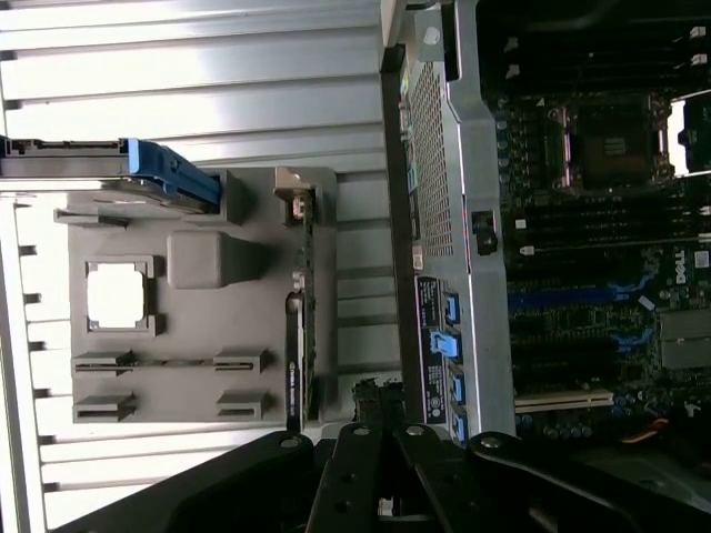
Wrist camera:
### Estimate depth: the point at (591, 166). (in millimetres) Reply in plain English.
The estimated depth of the point at (591, 166) from the camera is 341 mm.

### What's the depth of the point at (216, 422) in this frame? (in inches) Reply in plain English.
The point at (216, 422) appears at a camera distance of 13.9 in.

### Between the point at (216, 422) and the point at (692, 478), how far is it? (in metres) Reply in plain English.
The direct distance between the point at (692, 478) and the point at (216, 422) works out to 0.345 m.

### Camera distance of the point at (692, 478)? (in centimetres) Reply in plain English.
Measured from the camera, the point at (692, 478) is 29.0 cm away.

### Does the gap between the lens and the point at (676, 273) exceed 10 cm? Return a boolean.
True

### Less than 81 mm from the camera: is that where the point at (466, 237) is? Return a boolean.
False

